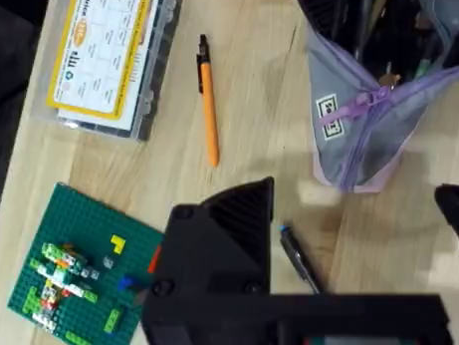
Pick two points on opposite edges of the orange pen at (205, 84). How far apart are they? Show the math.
Real size ≈ 14.6 cm
Edge pixels: (200, 35), (214, 166)
Size in pixels = √((214 − 200)² + (166 − 35)²) = 132 px
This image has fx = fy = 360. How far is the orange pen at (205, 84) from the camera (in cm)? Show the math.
Distance from the camera = focal length × real size / size in pixels = 360 × 14.6 / 132 = 39.8 cm
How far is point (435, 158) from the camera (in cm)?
35.5
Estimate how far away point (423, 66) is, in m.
0.34
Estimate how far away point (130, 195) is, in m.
0.41
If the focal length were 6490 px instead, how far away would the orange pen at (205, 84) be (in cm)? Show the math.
Distance from the camera = focal length × real size / size in pixels = 6490 × 14.6 / 132 = 717.8 cm
